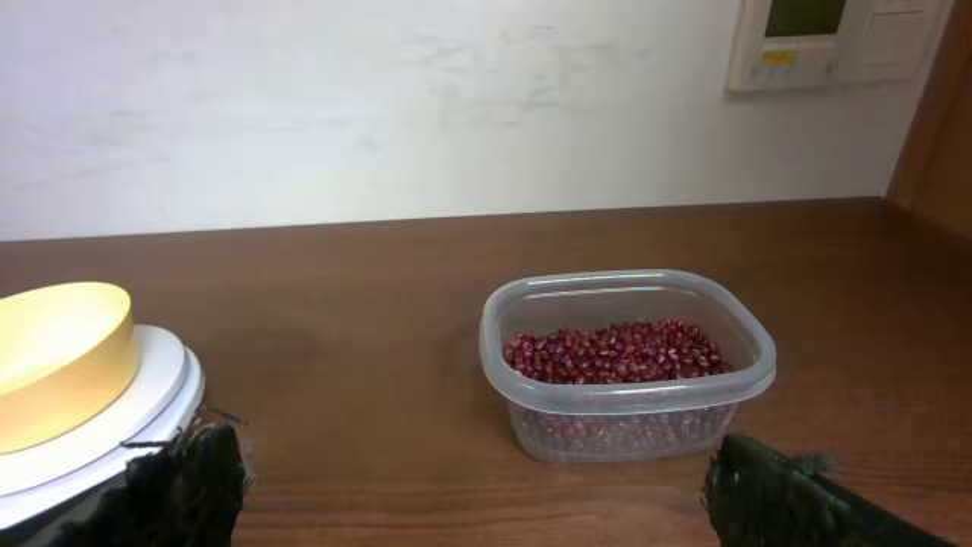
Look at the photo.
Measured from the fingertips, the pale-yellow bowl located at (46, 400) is 27.9 cm away.
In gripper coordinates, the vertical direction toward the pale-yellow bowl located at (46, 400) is down.
